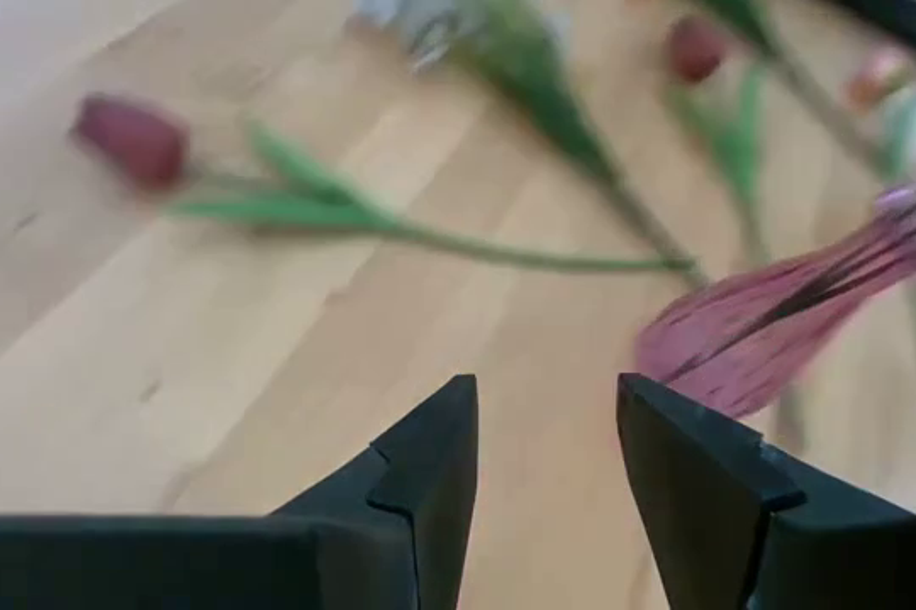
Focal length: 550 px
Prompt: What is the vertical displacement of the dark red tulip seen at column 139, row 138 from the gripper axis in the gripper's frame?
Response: Up: 45 mm.

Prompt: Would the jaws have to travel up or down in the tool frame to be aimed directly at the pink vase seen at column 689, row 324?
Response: Down.

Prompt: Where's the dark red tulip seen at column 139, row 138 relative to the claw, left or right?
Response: Left.

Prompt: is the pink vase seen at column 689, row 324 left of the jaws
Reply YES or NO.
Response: NO.

